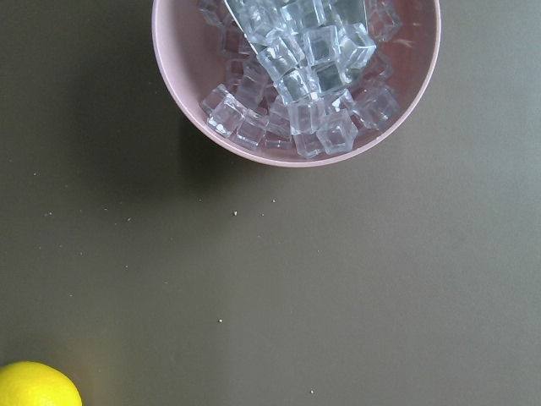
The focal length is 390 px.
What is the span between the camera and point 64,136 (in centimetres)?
36.5

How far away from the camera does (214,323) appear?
0.362 metres

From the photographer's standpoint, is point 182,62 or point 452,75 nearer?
point 182,62

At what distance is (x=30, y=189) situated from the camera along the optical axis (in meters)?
0.364

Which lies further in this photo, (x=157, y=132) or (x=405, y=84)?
(x=157, y=132)

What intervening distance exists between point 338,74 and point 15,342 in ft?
1.220

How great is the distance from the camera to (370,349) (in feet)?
1.187

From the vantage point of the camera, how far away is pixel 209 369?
1.187 feet

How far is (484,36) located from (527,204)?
6.41 inches

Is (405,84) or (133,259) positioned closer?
(405,84)

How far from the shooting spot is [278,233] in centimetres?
36.4

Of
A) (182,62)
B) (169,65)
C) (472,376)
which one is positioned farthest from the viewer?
(472,376)

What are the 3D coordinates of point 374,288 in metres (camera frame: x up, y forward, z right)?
(-0.080, 0.363, 0.095)

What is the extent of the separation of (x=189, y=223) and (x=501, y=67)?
1.076ft

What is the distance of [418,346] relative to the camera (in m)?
0.362

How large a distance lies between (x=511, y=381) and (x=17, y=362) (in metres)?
0.447

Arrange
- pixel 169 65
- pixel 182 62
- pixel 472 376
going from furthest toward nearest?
pixel 472 376, pixel 182 62, pixel 169 65

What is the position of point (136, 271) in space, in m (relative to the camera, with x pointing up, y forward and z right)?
(-0.065, 0.363, -0.125)

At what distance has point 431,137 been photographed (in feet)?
1.200

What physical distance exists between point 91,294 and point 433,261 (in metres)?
0.319

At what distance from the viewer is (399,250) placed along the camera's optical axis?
364 mm

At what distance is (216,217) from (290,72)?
0.150 meters

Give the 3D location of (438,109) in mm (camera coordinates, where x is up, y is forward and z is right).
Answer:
(86, 366, 156)
